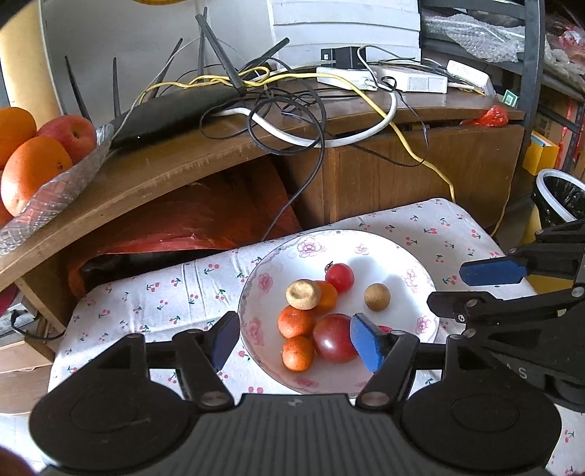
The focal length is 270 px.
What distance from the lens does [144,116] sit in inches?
11.53

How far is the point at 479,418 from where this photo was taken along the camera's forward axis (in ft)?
0.141

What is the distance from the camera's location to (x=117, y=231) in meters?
0.306

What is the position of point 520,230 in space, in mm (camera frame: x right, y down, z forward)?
(615, -61, 547)

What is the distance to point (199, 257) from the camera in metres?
0.338

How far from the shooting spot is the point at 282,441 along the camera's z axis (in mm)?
45

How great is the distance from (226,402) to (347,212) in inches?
12.07

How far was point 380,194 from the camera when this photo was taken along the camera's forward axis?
0.336 meters

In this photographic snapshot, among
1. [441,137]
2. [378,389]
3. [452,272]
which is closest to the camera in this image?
[378,389]

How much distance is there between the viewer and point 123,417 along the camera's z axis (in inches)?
1.70

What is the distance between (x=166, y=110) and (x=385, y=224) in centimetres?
32.3

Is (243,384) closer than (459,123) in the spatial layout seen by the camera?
Yes

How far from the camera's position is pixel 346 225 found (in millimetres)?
328

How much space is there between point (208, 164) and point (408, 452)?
0.789 ft

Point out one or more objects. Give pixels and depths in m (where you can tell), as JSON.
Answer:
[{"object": "red bag", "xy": [190, 223], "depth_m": 0.317}, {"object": "cherry tomato", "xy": [339, 277], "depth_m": 0.260}, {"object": "lined bin", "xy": [559, 193]}, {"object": "big dark red tomato", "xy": [334, 342], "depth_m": 0.198}, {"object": "white flowered plate", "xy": [398, 253], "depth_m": 0.266}]

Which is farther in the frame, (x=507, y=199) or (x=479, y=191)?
(x=507, y=199)

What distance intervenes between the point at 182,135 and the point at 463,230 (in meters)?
0.373

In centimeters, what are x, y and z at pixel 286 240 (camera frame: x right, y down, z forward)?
(-0.9, -1.5, 32.0)
